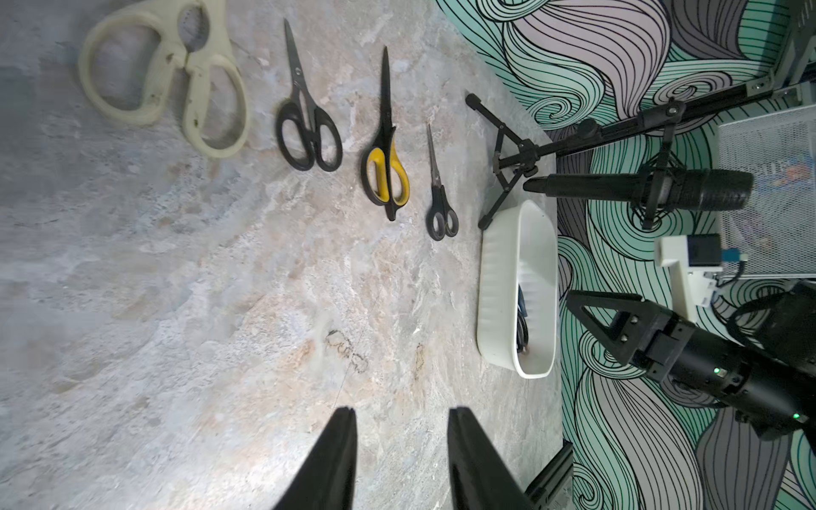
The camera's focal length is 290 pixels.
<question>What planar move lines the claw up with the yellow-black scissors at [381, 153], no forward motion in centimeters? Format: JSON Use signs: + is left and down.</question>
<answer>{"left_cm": 2.2, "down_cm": -4.7}</answer>
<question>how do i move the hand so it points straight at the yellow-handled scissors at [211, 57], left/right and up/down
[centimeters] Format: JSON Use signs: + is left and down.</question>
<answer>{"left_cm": 12.7, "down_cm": -11.5}</answer>
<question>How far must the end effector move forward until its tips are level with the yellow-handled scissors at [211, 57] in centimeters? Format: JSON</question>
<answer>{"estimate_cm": 16.4}</answer>
